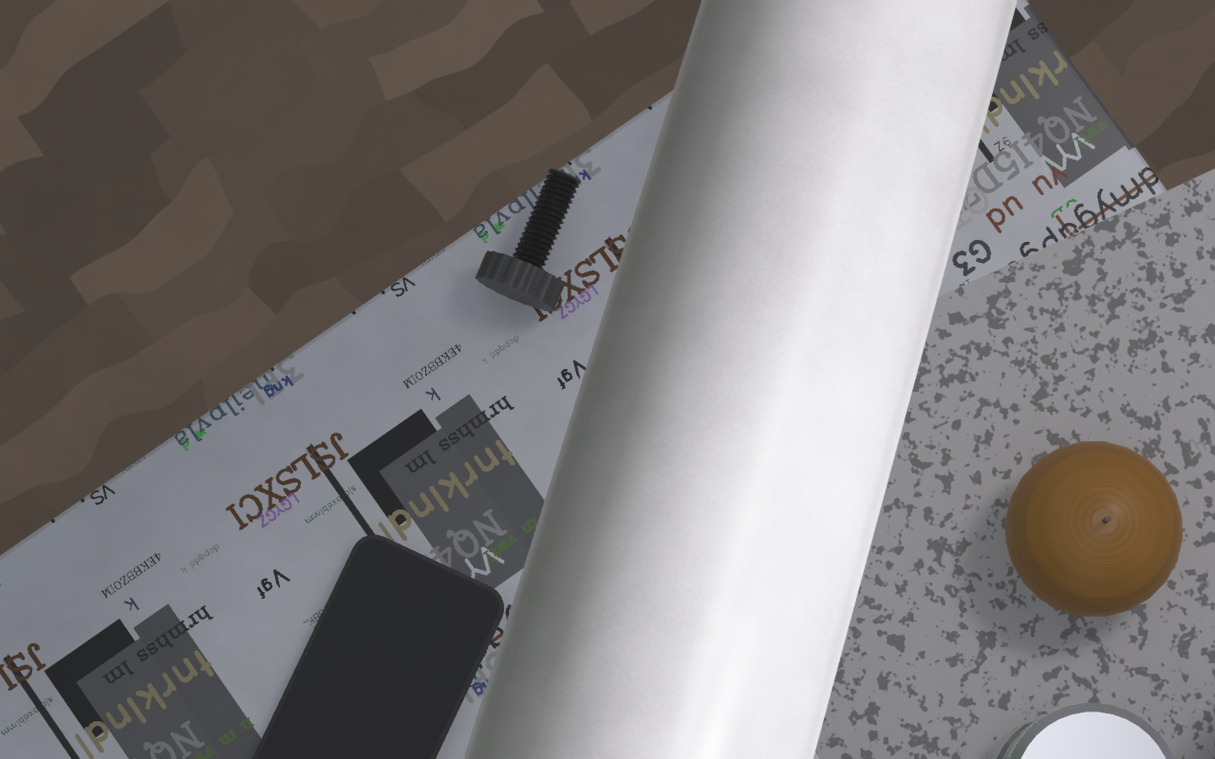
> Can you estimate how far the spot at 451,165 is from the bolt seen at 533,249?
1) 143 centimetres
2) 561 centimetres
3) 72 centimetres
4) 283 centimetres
3) 72 centimetres
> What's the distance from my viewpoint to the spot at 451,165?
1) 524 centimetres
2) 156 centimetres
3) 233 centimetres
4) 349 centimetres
3) 233 centimetres
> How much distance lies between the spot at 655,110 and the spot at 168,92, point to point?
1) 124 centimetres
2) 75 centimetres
2) 75 centimetres
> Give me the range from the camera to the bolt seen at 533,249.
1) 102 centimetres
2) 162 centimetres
2) 162 centimetres
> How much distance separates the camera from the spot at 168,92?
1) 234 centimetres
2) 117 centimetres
1) 234 centimetres
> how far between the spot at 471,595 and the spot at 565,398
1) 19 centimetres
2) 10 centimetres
2) 10 centimetres
